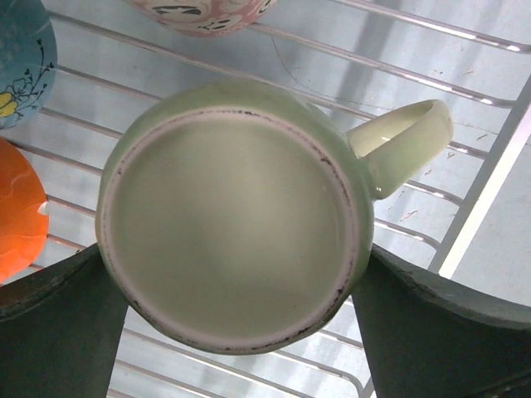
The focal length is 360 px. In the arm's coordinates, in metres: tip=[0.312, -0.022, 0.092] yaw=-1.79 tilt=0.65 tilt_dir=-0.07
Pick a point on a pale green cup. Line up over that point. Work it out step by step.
Pale green cup: at (240, 188)
Going straight down, the gripper lands at: (239, 242)
Error right in the image ≈ 0.006 m
Error up in the image ≈ 0.032 m
Image right, in the arm's axes = (cos(yaw), sin(yaw)) = (cos(-1.79), sin(-1.79)) = (-0.217, -0.976)
Image up, in the arm's axes = (-sin(yaw), cos(yaw)) = (0.976, -0.217)
Move = error right · image right + error up · image up = 0.006 · (-0.217, -0.976) + 0.032 · (0.976, -0.217) = (0.030, -0.013) m
New position = tip + move = (0.312, -0.022) + (0.030, -0.013) = (0.342, -0.035) m
Length of the move = √(0.030² + (-0.013)²) = 0.033 m
Lined up before moving (within 0.02 m)? 0.033 ≥ 0.02, so no
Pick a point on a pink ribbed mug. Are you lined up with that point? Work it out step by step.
Pink ribbed mug: at (203, 18)
Going straight down, the gripper lands at: (239, 242)
Error right in the image ≈ -0.013 m
Error up in the image ≈ 0.087 m
Image right, in the arm's axes = (cos(yaw), sin(yaw)) = (cos(-1.79), sin(-1.79)) = (-0.217, -0.976)
Image up, in the arm's axes = (-sin(yaw), cos(yaw)) = (0.976, -0.217)
Move = error right · image right + error up · image up = -0.013 · (-0.217, -0.976) + 0.087 · (0.976, -0.217) = (0.088, -0.006) m
New position = tip + move = (0.312, -0.022) + (0.088, -0.006) = (0.400, -0.028) m
Length of the move = √(0.088² + (-0.006)²) = 0.088 m
Lined up (within 0.02 m)? 0.088 ≥ 0.02, so no
